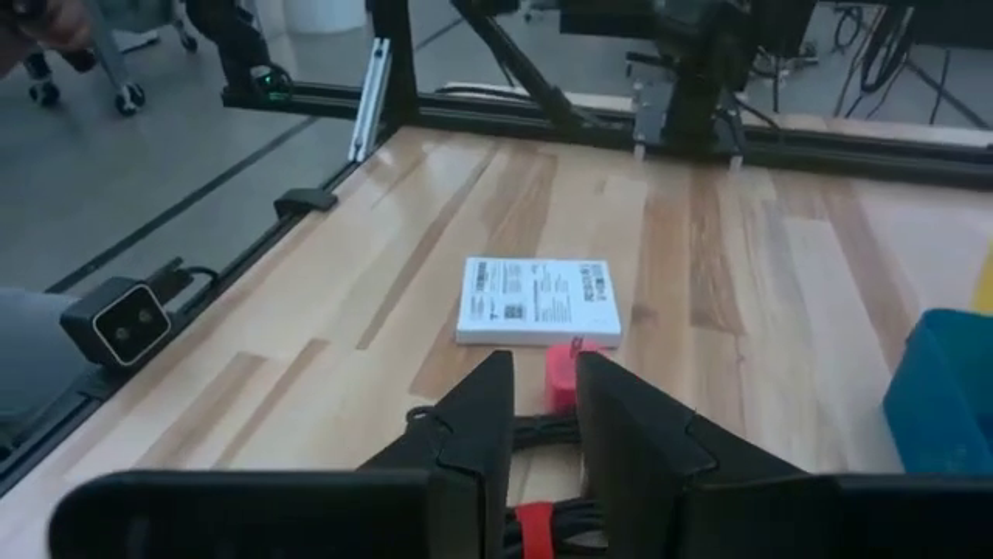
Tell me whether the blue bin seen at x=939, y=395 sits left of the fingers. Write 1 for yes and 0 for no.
0

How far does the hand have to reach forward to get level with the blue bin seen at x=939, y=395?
12.5 cm

